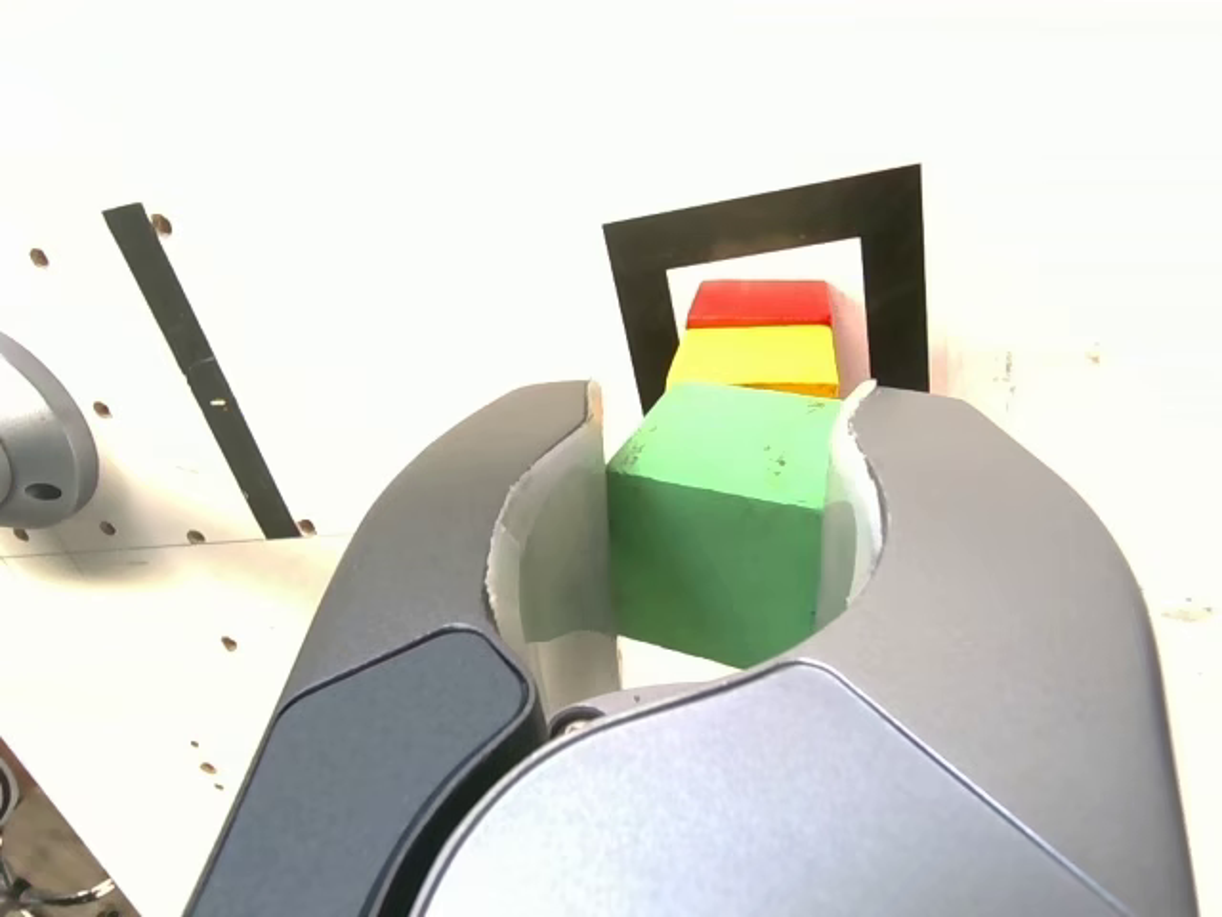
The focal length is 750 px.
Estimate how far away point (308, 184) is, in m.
0.258
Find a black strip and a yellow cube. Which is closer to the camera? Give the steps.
Black strip: at (138, 239), depth ≈ 28.4 cm
Yellow cube: at (783, 358), depth ≈ 18.6 cm
Compare the depths: 18.6 < 28.4
Closer to the camera: yellow cube
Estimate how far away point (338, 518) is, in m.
0.329
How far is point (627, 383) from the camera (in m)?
0.267
